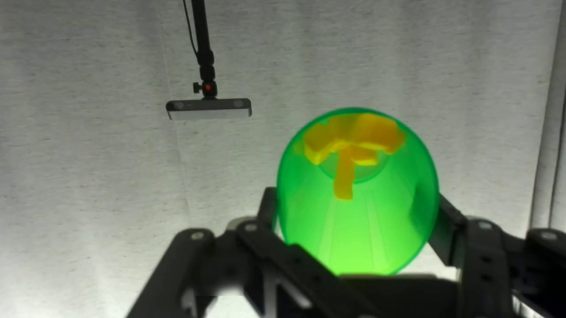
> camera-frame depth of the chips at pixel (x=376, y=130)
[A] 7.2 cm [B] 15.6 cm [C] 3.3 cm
[B] 15.6 cm
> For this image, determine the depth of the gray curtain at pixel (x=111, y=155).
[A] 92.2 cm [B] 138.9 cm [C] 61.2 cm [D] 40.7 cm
[A] 92.2 cm
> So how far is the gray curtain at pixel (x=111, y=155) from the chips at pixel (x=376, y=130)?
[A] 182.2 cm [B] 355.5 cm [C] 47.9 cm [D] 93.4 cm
[D] 93.4 cm
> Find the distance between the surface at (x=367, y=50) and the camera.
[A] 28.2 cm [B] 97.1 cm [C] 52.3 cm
[B] 97.1 cm
